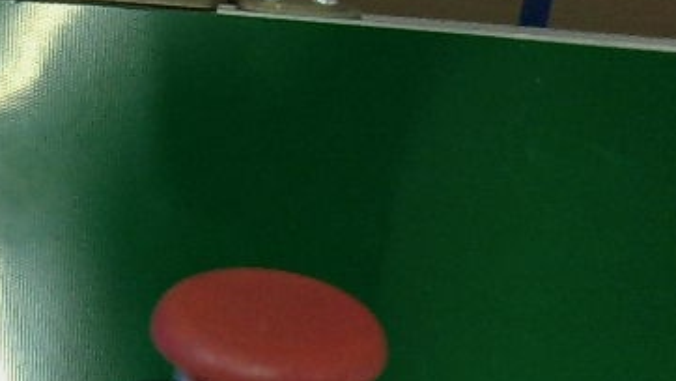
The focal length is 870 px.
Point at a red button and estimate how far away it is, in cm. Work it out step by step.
Pixel: (264, 337)
Endpoints: (152, 337), (383, 337)
Span in pixels = 383 − 152 = 231 px
Real span ≈ 4.0 cm
Depth = focal length × real span / span in pixels = 870 × 4.0 / 231 = 15.1 cm
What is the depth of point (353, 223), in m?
0.246
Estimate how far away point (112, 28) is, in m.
0.240
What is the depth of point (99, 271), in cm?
25.3
